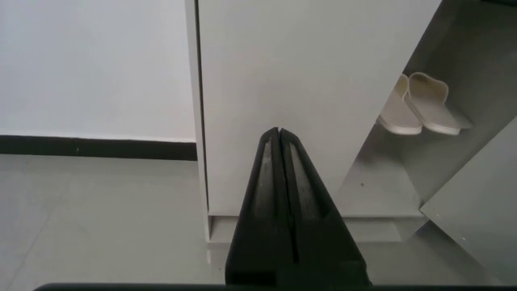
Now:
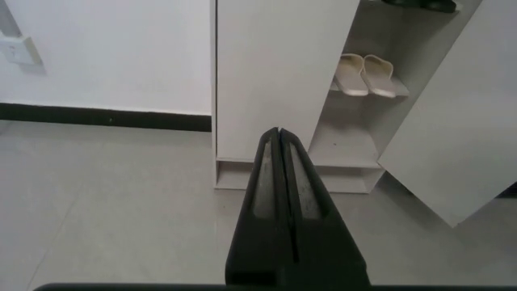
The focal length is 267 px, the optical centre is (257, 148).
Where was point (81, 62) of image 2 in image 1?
[29, 81]
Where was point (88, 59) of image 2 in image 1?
[38, 77]
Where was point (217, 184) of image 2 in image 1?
[211, 239]
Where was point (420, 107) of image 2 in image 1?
[498, 150]
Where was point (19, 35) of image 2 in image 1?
out of view
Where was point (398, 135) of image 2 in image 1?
[456, 182]
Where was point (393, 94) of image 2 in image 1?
[456, 132]
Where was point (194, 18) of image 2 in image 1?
[174, 23]
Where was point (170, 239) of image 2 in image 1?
out of view
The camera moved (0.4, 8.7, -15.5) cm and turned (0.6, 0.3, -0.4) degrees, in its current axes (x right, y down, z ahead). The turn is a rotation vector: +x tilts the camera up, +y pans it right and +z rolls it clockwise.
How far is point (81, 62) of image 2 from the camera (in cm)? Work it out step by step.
Same point in image 1: (29, 81)
Lens distortion: small
Without the rotation = (29, 81) rotated by (-0.6, -0.3, 0.4) degrees = (28, 82)
Shift in x = 28 - 81 = -53 px
Pixels from centre = 28 - 257 = -229 px
Depth = (focal length * move right - pixels from centre * move ahead) / shift = (267 * 0.4 - (-229) * (-15.5)) / (-53) = (106.8 - 3549.5) / (-53) = -3442.7 / (-53) = 65.0 cm
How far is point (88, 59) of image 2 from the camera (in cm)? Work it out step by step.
Same point in image 1: (38, 77)
Lens distortion: small
Without the rotation = (38, 77) rotated by (-0.6, -0.3, 0.4) degrees = (37, 78)
Shift in x = 37 - 88 = -51 px
Pixels from centre = 37 - 257 = -220 px
Depth = (focal length * move right - pixels from centre * move ahead) / shift = (267 * 0.4 - (-220) * (-15.5)) / (-51) = (106.8 - 3410) / (-51) = -3303.2 / (-51) = 64.8 cm
